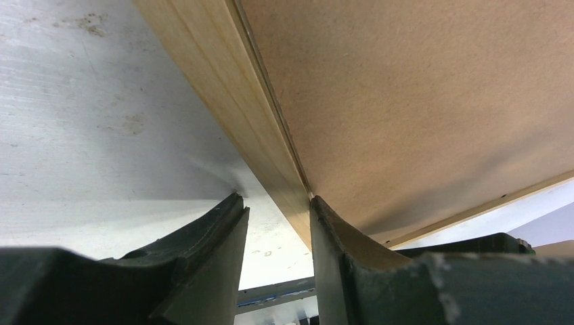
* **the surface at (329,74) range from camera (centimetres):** 9.5
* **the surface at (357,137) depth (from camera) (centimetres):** 13.2
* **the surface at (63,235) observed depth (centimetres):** 13.2
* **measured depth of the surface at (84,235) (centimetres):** 13.7
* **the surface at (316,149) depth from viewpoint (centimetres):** 12.9
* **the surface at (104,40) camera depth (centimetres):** 6.9
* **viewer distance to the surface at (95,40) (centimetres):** 6.8
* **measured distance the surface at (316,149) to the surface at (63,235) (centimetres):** 12.1
